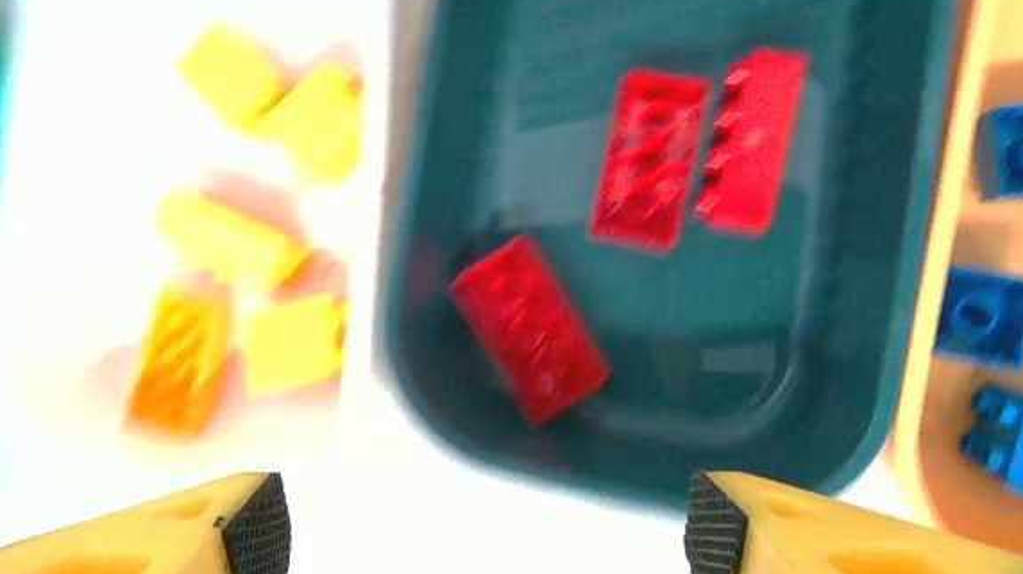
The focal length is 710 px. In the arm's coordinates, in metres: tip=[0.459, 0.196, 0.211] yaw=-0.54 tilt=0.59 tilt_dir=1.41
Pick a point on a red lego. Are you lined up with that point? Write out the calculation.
Red lego: at (510, 297)
Going straight down, the gripper lands at: (600, 377)
Error right in the picture ≈ -0.035 m
Error up in the picture ≈ 0.031 m
Picture right, in the arm's axes = (cos(yaw), sin(yaw)) = (cos(-0.54), sin(-0.54)) = (0.858, -0.514)
Picture up, in the arm's axes = (-sin(yaw), cos(yaw)) = (0.514, 0.858)
Move = error right × picture right + error up × picture up = -0.035 × (0.858, -0.514) + 0.031 × (0.514, 0.858) = (-0.014, 0.045) m
Goal = tip + move = (0.459, 0.196) + (-0.014, 0.045) = (0.445, 0.241) m
Length of the move = √((-0.014)² + 0.045²) = 0.047 m
Lined up (within 0.02 m)? 0.047 ≥ 0.02, so no
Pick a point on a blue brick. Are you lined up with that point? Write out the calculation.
Blue brick: at (1014, 152)
Going straight down, the gripper lands at: (600, 377)
Error right in the picture ≈ 0.145 m
Error up in the picture ≈ 0.079 m
Picture right, in the arm's axes = (cos(yaw), sin(yaw)) = (cos(-0.54), sin(-0.54)) = (0.858, -0.514)
Picture up, in the arm's axes = (-sin(yaw), cos(yaw)) = (0.514, 0.858)
Move = error right × picture right + error up × picture up = 0.145 × (0.858, -0.514) + 0.079 × (0.514, 0.858) = (0.165, -0.007) m
Goal = tip + move = (0.459, 0.196) + (0.165, -0.007) = (0.624, 0.189) m
Length of the move = √(0.165² + (-0.007)²) = 0.165 m
Lined up (within 0.02 m)? 0.165 ≥ 0.02, so no
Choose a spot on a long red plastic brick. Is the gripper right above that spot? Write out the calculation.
Long red plastic brick: at (657, 113)
Going straight down, the gripper lands at: (600, 377)
Error right in the picture ≈ 0.023 m
Error up in the picture ≈ 0.099 m
Picture right, in the arm's axes = (cos(yaw), sin(yaw)) = (cos(-0.54), sin(-0.54)) = (0.858, -0.514)
Picture up, in the arm's axes = (-sin(yaw), cos(yaw)) = (0.514, 0.858)
Move = error right × picture right + error up × picture up = 0.023 × (0.858, -0.514) + 0.099 × (0.514, 0.858) = (0.071, 0.073) m
Goal = tip + move = (0.459, 0.196) + (0.071, 0.073) = (0.530, 0.269) m
Length of the move = √(0.071² + 0.073²) = 0.102 m
Lined up (within 0.02 m)? 0.102 ≥ 0.02, so no
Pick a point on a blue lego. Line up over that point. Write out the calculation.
Blue lego: at (988, 306)
Going straight down, the gripper lands at: (600, 377)
Error right in the picture ≈ 0.132 m
Error up in the picture ≈ 0.025 m
Picture right, in the arm's axes = (cos(yaw), sin(yaw)) = (cos(-0.54), sin(-0.54)) = (0.858, -0.514)
Picture up, in the arm's axes = (-sin(yaw), cos(yaw)) = (0.514, 0.858)
Move = error right × picture right + error up × picture up = 0.132 × (0.858, -0.514) + 0.025 × (0.514, 0.858) = (0.126, -0.046) m
Goal = tip + move = (0.459, 0.196) + (0.126, -0.046) = (0.585, 0.150) m
Length of the move = √(0.126² + (-0.046)²) = 0.134 m
Lined up before the move (within 0.02 m)? 0.134 ≥ 0.02, so no
